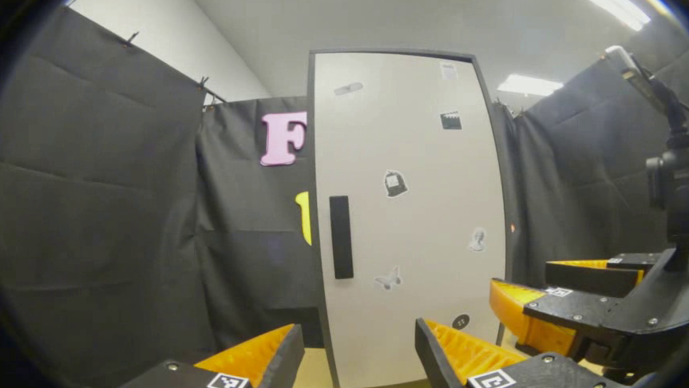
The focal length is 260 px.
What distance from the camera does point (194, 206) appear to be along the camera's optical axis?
3.714ft

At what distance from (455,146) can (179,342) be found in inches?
53.01

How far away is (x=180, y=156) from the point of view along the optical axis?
3.603 feet

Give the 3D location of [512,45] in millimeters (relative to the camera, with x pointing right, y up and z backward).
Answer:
(1617, 1656, -1670)

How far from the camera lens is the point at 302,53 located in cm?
235.8

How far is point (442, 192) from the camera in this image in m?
0.47

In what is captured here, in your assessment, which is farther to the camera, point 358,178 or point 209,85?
point 209,85

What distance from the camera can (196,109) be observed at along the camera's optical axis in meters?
1.25

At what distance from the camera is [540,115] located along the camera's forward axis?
1010 millimetres

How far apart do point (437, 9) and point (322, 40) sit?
1.19 m

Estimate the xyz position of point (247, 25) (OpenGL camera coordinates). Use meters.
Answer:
(-0.975, 1.860, -1.843)

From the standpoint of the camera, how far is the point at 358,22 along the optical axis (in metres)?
1.84

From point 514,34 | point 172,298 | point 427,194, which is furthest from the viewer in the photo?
point 514,34

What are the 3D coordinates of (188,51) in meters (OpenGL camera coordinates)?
(-1.251, 1.255, -1.423)

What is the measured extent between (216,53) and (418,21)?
1.88 meters

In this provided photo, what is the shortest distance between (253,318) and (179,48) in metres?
2.10

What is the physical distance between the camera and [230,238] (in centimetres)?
111.6

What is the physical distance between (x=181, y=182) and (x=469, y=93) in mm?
1262

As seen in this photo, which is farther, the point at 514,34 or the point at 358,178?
the point at 514,34

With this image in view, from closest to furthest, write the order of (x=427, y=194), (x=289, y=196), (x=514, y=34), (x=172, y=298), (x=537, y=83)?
1. (x=427, y=194)
2. (x=172, y=298)
3. (x=289, y=196)
4. (x=514, y=34)
5. (x=537, y=83)

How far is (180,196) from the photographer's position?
3.491ft

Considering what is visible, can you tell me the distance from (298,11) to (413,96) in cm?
208.7
